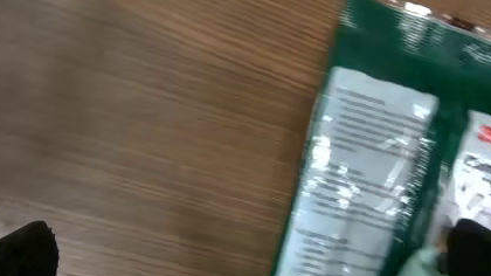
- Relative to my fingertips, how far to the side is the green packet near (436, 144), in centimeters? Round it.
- Right by 9 cm.
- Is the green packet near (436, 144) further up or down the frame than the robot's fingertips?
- Up.
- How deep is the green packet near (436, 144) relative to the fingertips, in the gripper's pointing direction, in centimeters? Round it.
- 9 cm.
